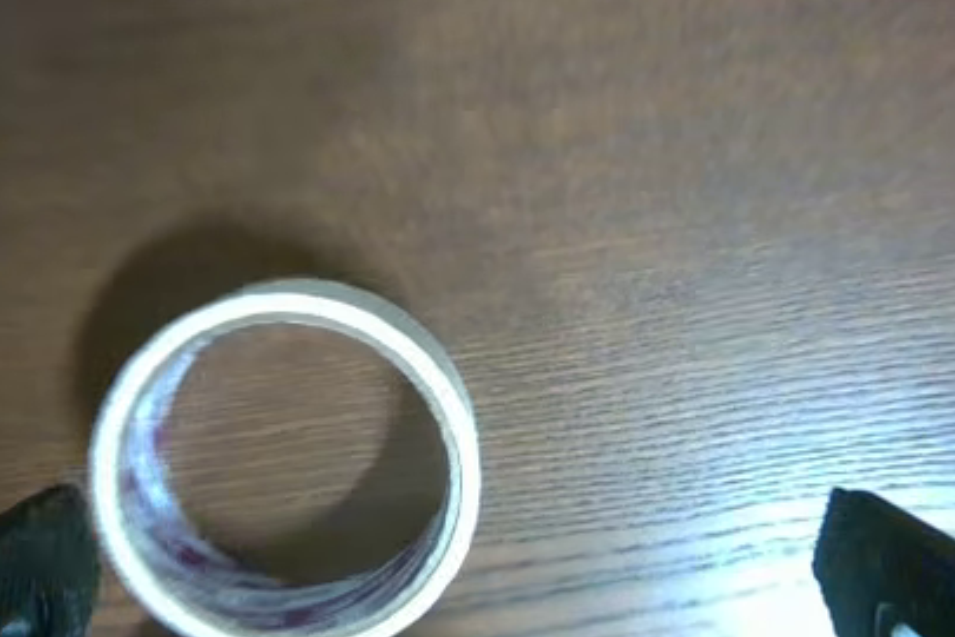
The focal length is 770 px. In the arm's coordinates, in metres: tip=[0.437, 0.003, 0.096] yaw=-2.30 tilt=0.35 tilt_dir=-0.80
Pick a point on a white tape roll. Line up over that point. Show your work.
White tape roll: at (258, 621)
Spot straight below the gripper: (454, 359)
Gap right in the image: about -0.048 m
Gap up in the image: about -0.066 m
Image right, in the arm's axes = (cos(yaw), sin(yaw)) = (cos(-2.30), sin(-2.30)) = (-0.666, -0.746)
Image up, in the arm's axes = (-sin(yaw), cos(yaw)) = (0.746, -0.666)
Move = gap right * image right + gap up * image up = -0.048 * (-0.666, -0.746) + (-0.066) * (0.746, -0.666) = (-0.017, 0.080) m
Target = tip + move = (0.437, 0.003) + (-0.017, 0.080) = (0.420, 0.083) m
Distance to move = sqrt((-0.017)^2 + 0.080^2) = 0.082 m
Lined up before the move (within 0.02 m)? 0.082 >= 0.02, so no
